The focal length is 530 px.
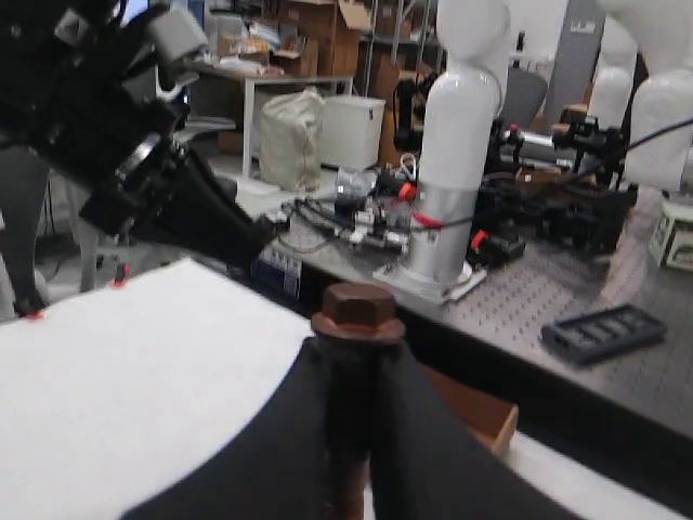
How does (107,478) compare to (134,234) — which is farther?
(107,478)

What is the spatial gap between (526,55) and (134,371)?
3322mm

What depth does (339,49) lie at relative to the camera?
140.11 inches

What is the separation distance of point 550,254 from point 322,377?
0.942 m

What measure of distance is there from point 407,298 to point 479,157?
22.3 cm

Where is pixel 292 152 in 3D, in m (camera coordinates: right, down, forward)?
(-0.332, -0.470, 2.925)

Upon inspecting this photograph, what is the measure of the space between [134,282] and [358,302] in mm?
832

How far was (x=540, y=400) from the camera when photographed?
2.139 ft

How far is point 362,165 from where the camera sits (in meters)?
3.451

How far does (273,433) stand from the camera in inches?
3.12

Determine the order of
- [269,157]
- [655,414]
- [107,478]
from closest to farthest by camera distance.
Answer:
[107,478] → [655,414] → [269,157]

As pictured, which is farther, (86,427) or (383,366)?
(86,427)

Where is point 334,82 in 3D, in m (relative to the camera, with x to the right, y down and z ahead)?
(-0.132, -1.083, 3.721)

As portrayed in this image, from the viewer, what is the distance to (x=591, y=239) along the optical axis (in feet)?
3.140

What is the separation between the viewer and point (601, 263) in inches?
37.36

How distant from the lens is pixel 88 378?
638 millimetres

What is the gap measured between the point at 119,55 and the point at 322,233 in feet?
2.170

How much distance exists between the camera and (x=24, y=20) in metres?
0.253

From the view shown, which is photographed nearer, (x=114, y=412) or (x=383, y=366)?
(x=383, y=366)

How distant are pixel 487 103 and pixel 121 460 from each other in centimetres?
59.5

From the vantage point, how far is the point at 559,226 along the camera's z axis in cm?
101.1

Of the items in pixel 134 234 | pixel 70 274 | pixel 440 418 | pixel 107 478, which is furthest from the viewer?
pixel 70 274

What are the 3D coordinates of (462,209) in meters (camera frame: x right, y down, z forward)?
(0.158, -0.040, 0.761)
